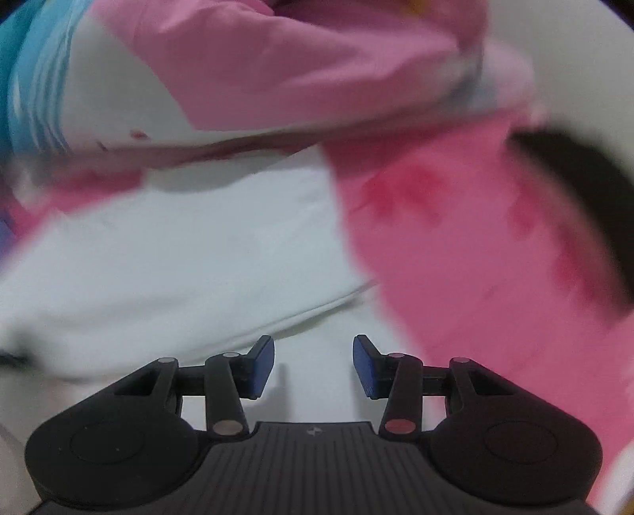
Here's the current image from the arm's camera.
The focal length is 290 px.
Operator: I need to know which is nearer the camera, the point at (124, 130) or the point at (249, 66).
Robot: the point at (249, 66)
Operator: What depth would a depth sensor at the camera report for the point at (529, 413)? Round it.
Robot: 2 inches
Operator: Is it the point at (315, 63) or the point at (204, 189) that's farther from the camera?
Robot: the point at (204, 189)
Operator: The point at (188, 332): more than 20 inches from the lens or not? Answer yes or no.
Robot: no
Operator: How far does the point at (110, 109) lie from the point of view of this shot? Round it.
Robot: 9 inches
